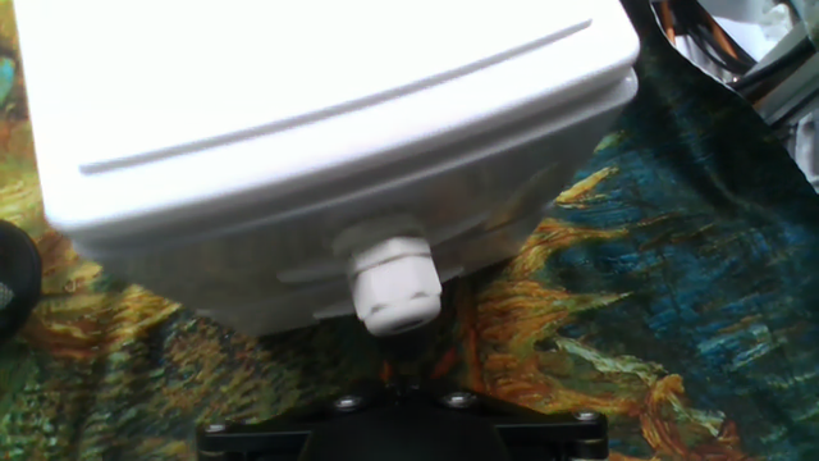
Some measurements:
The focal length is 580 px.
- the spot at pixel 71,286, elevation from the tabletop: 0 cm
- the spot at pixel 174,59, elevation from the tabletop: 20 cm
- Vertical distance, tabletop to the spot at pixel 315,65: 20 cm
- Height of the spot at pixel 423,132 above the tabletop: 19 cm
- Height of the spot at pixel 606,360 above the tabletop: 0 cm
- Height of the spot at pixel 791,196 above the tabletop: 2 cm
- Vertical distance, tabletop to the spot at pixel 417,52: 20 cm
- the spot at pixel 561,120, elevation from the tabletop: 19 cm
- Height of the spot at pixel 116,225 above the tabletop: 19 cm
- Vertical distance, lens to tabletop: 34 cm
